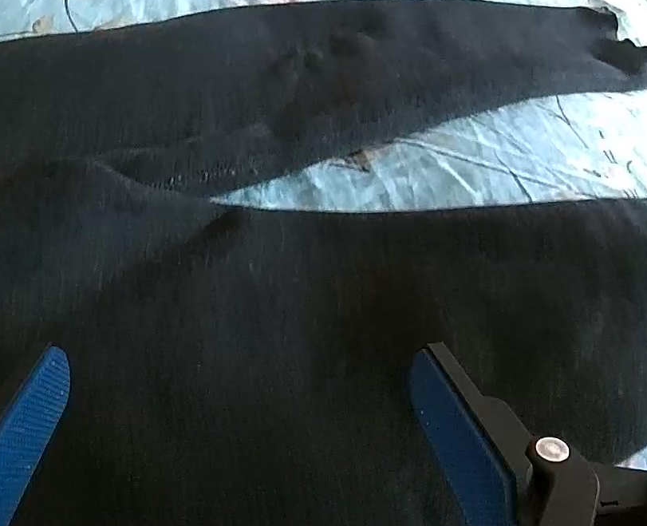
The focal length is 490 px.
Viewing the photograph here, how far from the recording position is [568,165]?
9.60 inches

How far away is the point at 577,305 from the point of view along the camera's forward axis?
18.6 centimetres

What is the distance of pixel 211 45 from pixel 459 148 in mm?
146

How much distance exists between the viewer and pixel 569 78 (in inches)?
11.50

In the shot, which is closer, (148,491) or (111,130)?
(148,491)

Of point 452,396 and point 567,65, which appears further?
point 567,65

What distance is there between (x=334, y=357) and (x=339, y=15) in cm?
22.9

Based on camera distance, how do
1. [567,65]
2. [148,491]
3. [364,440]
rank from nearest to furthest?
[148,491] < [364,440] < [567,65]

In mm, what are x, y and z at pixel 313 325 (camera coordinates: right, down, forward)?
(-3, 22, 177)

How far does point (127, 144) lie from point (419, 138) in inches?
5.71

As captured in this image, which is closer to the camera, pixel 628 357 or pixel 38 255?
pixel 38 255

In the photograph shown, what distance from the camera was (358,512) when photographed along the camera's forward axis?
14.4 cm

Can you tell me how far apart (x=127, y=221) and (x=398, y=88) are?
0.538 feet

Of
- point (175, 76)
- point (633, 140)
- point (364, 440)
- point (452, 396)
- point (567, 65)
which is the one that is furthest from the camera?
point (567, 65)

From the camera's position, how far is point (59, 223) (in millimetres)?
153

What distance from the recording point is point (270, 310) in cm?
17.7

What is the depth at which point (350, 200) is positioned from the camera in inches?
8.73

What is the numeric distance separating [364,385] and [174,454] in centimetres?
6.7

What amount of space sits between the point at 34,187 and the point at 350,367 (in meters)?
0.131

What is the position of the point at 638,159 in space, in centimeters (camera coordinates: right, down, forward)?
(20.1, -5.7, 25.9)

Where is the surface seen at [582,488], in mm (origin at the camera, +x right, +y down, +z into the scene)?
(45, 38, 69)

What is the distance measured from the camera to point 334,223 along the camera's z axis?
206 millimetres

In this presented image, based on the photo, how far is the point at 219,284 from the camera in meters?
0.177
